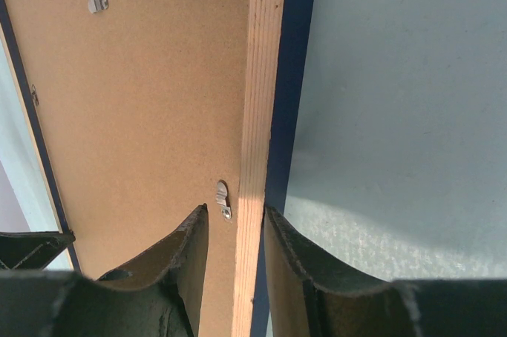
- Should the hand be moved left or right to match up with the backing board at (136, 108)?
- left
- What distance along the pointing axis separates the jaws from the backing board at (136, 108)?
- 3.6 inches
